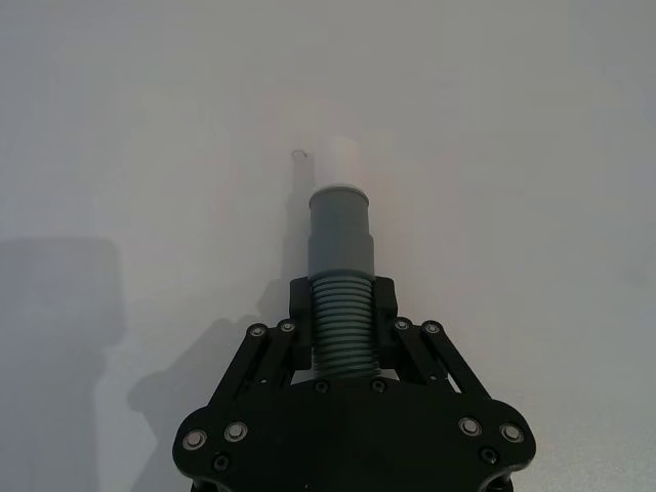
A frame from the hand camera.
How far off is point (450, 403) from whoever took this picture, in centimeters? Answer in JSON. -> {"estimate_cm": 10.6}
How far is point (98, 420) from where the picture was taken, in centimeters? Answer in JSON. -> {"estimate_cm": 14.7}
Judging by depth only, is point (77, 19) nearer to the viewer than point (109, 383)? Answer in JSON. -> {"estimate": false}
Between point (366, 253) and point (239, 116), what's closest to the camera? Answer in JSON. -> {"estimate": "point (366, 253)"}
